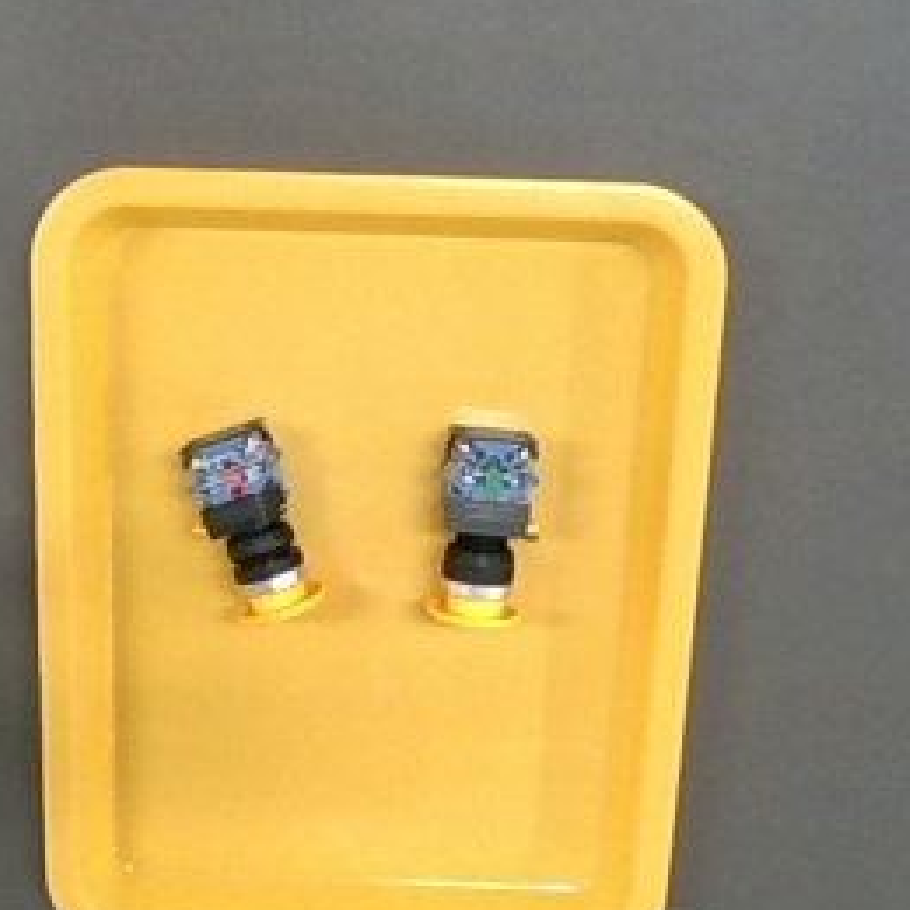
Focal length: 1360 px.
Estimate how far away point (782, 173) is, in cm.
52.5
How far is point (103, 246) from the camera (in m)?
0.533
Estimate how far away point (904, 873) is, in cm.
59.3
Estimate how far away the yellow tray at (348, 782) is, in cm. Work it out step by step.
Actual size ~ 26.2 cm
Edge pixels: (41, 559), (695, 580)
Size in the image = sqrt((695 - 41)**2 + (580 - 559)**2) = 654 px
Depth = focal length * actual size / size in the image = 1360 * 26.2 / 654 = 54.5 cm
